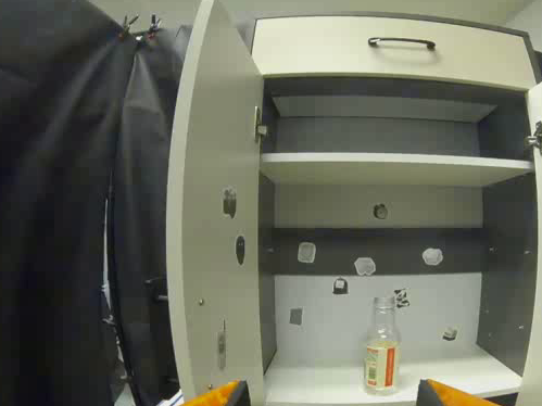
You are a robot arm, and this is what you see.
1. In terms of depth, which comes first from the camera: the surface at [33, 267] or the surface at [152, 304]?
surface at [33, 267]
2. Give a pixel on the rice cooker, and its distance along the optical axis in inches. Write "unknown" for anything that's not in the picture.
unknown
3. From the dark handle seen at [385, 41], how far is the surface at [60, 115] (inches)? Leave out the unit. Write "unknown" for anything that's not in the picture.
28.3
